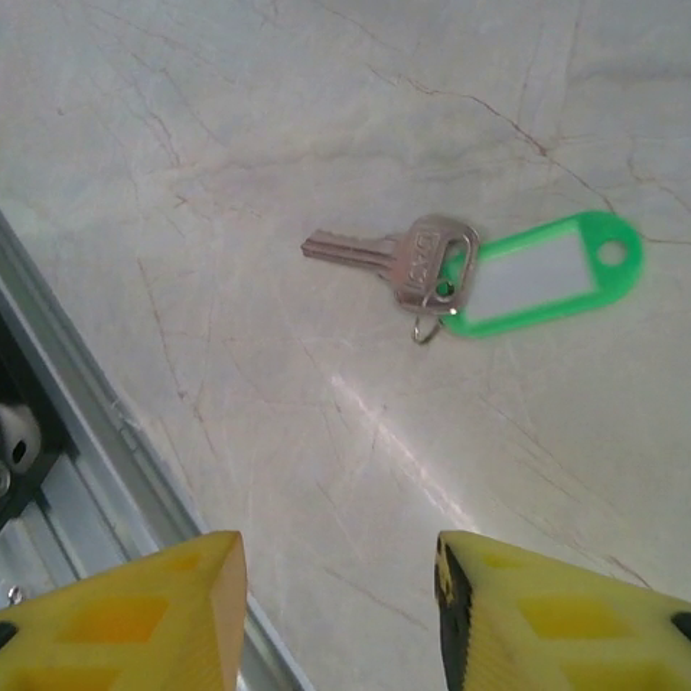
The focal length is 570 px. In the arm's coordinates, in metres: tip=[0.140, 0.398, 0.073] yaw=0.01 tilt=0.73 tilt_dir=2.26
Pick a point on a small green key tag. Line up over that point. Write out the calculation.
Small green key tag: at (574, 264)
Spot straight below the gripper: (452, 501)
Error right in the image ≈ 0.033 m
Error up in the image ≈ 0.057 m
Image right, in the arm's axes = (cos(yaw), sin(yaw)) = (cos(0.01), sin(0.01)) = (1.000, 0.010)
Image up, in the arm's axes = (-sin(yaw), cos(yaw)) = (-0.010, 1.000)
Move = error right × image right + error up × image up = 0.033 × (1.000, 0.010) + 0.057 × (-0.010, 1.000) = (0.032, 0.057) m
New position = tip + move = (0.140, 0.398) + (0.032, 0.057) = (0.172, 0.455) m
Distance to move = √(0.032² + 0.057²) = 0.065 m
Lined up already (within 0.02 m)? 0.065 ≥ 0.02, so no
